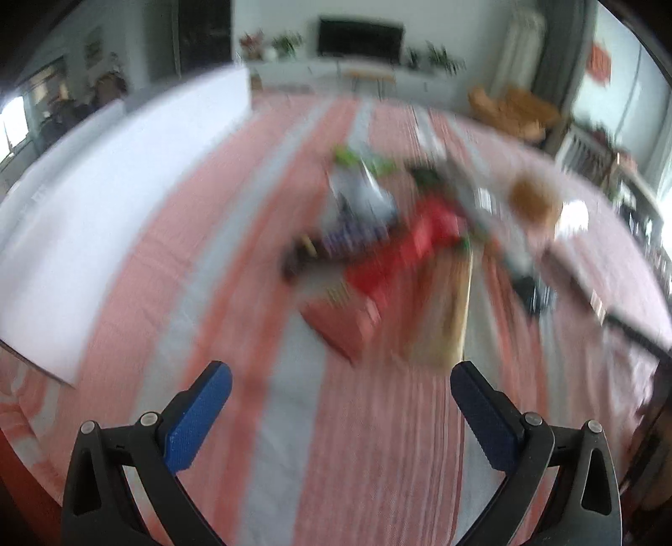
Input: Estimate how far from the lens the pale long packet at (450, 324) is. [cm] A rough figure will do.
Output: Estimated at 15 cm.
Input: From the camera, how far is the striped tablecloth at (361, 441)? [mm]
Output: It's 123 mm away.
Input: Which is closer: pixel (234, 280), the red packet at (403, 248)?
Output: The red packet at (403, 248) is in front.
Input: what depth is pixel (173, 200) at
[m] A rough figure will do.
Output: Pixel (173, 200) sits about 0.22 m away.
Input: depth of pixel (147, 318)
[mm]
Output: The depth is 148 mm.
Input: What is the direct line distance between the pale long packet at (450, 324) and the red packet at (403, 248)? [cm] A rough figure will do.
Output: Around 5 cm.
